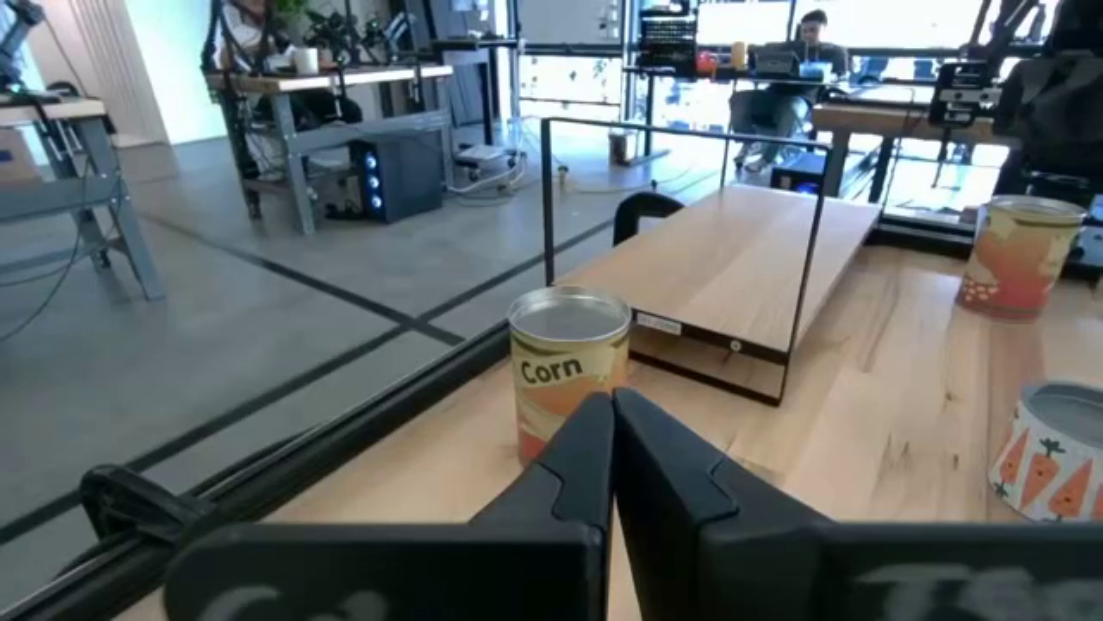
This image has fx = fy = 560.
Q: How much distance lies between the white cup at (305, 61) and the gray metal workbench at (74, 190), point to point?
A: Roughly 116.6 cm.
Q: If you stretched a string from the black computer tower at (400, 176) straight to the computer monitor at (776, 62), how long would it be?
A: Approximately 231.7 cm.
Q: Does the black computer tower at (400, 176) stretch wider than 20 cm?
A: yes
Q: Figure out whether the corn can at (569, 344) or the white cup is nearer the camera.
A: Pretty sure it's the corn can.
